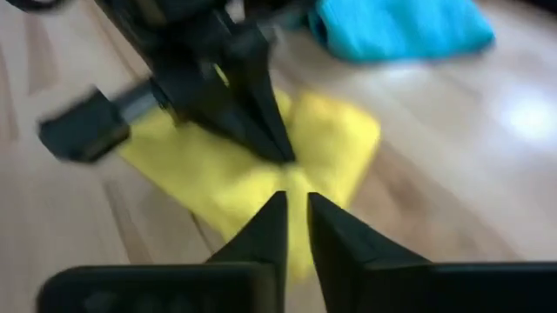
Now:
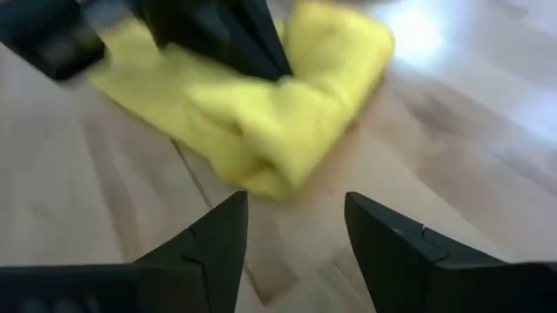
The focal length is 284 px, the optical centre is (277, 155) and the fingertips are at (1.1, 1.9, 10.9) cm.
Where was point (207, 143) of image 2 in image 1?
[221, 220]
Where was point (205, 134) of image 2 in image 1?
[220, 212]
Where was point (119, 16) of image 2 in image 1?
[148, 108]
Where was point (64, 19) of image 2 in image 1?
[108, 128]
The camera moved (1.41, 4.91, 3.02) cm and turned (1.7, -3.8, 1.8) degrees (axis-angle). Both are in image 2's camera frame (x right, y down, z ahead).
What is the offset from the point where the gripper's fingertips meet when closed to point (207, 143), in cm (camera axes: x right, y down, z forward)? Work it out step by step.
Match in image 1: (221, 220)
Lens distortion: small
With the camera's turn undone = (221, 220) rotated by (-1.7, 3.8, -1.8) degrees = (242, 230)
Disparity in y = 230 - 143 = 87 px
Pixels from centre = 230 - 155 = 75 px
Depth = (focal length · move down - pixels from centre · move ahead) / disparity = (284 · 4.91 - 75 · 3.02) / 87 = (1394.44 - 226.5) / 87 = 1167.94 / 87 = 13.4 cm
Right of the camera = (x - centre x) · depth / focal length = (207 - 277) · 13.4 / 284 = -3.3 cm
Down from the camera = (y - centre y) · depth / focal length = (143 - 155) · 13.4 / 284 = -0.6 cm
Offset = (right, down, depth) - fingertips = (-3.3, -0.6, 13.4) - (1.1, 1.9, 10.9) = (-4.4, -2.5, 2.5) cm
Between the fingers? no
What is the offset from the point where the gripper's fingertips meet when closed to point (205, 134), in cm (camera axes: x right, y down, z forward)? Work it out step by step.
Match in image 1: (220, 212)
Lens distortion: small
With the camera's turn undone = (220, 212) rotated by (-1.7, 3.8, -1.8) degrees = (241, 222)
Disparity in y = 222 - 134 = 88 px
Pixels from centre = 222 - 155 = 67 px
Depth = (focal length · move down - pixels from centre · move ahead) / disparity = (284 · 4.91 - 67 · 3.02) / 88 = (1394.44 - 202.34) / 88 = 1192.1 / 88 = 13.5 cm
Right of the camera = (x - centre x) · depth / focal length = (205 - 277) · 13.5 / 284 = -3.4 cm
Down from the camera = (y - centre y) · depth / focal length = (134 - 155) · 13.5 / 284 = -1.0 cm
Offset = (right, down, depth) - fingertips = (-3.4, -1.0, 13.5) - (1.1, 1.9, 10.9) = (-4.5, -2.9, 2.6) cm
Between the fingers? no
